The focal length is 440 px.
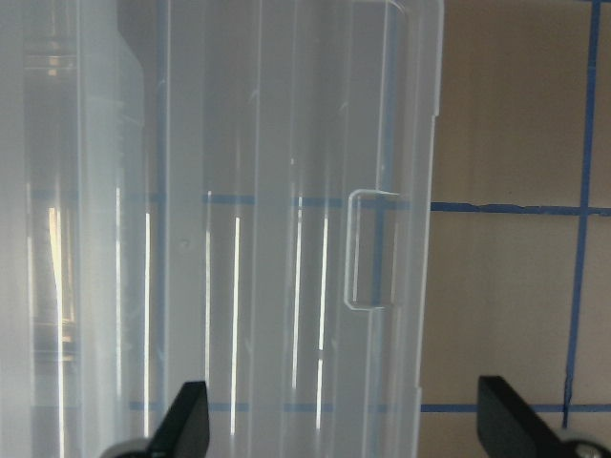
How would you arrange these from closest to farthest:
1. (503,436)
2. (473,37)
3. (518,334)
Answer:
(503,436) → (473,37) → (518,334)

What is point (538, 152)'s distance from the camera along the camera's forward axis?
0.50 meters

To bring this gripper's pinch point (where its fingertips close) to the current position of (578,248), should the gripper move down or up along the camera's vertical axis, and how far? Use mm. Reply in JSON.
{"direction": "up", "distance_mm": 33}

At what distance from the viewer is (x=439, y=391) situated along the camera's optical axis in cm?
52.7

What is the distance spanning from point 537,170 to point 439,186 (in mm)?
114

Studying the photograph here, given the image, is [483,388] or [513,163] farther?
[513,163]

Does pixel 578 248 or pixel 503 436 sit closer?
pixel 503 436

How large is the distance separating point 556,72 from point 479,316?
0.29m

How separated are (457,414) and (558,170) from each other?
0.31 m

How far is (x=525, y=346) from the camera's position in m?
0.53

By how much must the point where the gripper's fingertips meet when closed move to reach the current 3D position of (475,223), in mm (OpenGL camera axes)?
(179, 63, -348)

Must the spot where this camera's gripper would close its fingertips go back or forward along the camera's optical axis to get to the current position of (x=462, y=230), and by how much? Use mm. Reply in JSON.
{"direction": "forward", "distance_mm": 349}

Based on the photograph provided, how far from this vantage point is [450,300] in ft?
1.69

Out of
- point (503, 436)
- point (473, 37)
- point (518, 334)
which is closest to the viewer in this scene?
point (503, 436)

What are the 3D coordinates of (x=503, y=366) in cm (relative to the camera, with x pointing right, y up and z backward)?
(23.0, -16.9, -52.7)

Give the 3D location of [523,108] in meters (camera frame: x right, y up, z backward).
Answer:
(0.240, 0.133, -0.497)

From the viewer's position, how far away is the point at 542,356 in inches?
20.76

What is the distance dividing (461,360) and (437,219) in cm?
17.1

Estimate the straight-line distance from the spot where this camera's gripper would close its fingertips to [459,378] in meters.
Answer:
0.42

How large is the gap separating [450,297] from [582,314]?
16.3 cm

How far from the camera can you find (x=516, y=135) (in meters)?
0.50

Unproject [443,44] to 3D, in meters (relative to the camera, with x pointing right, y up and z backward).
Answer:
(0.146, 0.201, -0.487)

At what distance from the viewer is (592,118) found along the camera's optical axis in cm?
50.2

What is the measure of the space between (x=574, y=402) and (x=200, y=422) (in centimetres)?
55.5

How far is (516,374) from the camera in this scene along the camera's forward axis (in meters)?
0.53

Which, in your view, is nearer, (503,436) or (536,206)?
(503,436)

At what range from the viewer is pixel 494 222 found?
50.9 cm
